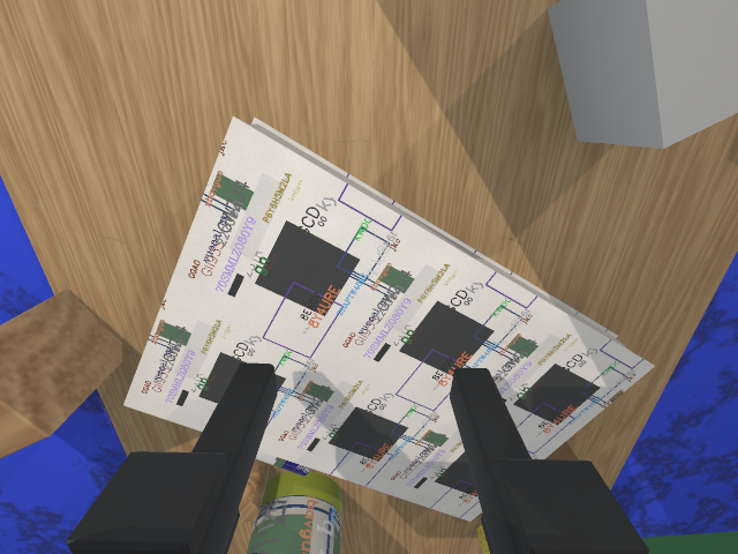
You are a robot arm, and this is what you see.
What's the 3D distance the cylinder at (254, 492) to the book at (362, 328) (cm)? 12.5
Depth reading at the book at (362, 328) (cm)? 13.3
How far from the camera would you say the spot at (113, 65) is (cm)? 11.2
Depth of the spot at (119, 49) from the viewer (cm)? 11.0
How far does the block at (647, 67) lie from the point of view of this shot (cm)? 8.5
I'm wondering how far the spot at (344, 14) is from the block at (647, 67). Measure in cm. 9.0
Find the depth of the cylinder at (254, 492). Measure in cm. 18.1
